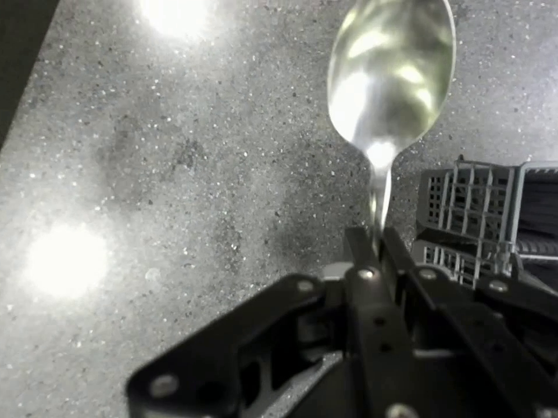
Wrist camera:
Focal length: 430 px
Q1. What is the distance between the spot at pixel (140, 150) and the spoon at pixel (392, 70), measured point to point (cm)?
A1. 21.2 cm

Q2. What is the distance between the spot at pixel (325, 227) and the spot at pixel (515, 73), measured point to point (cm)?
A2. 22.5 cm

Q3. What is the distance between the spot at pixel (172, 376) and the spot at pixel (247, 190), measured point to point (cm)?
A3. 25.6 cm

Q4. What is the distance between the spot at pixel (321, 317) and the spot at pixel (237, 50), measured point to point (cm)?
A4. 26.2 cm

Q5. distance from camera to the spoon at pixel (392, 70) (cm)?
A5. 16.8 cm

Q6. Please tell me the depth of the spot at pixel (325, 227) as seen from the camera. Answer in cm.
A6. 35.5 cm

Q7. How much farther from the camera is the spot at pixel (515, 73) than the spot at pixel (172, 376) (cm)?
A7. 29.2 cm

